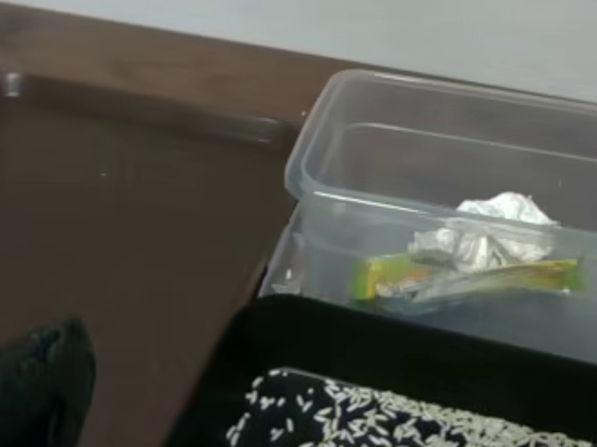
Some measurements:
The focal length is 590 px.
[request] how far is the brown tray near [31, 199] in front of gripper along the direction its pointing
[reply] 10 in.
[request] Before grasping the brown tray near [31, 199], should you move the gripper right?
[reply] No.
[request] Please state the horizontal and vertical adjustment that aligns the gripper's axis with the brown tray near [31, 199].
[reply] Left: 8 in / down: 4 in.
